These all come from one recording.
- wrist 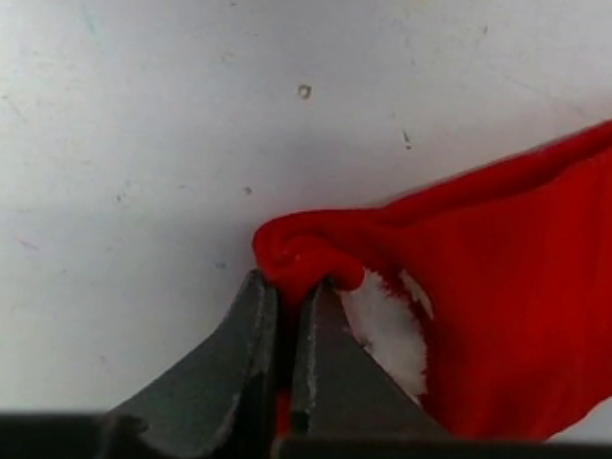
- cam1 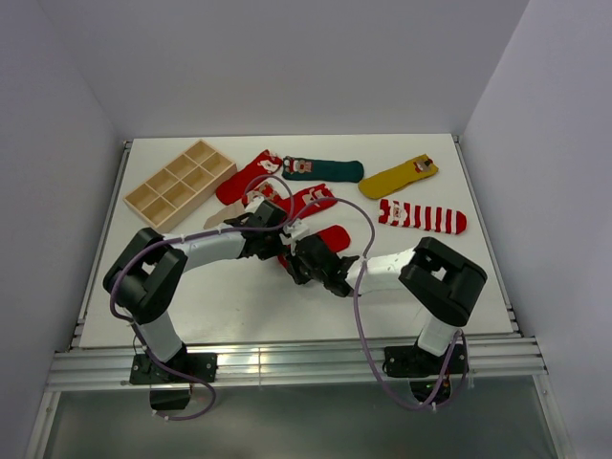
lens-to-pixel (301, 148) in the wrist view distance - 150 mm
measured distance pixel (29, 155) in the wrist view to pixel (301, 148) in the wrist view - 52 mm
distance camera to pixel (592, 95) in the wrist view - 166 mm
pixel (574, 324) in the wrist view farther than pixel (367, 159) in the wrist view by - 25 mm
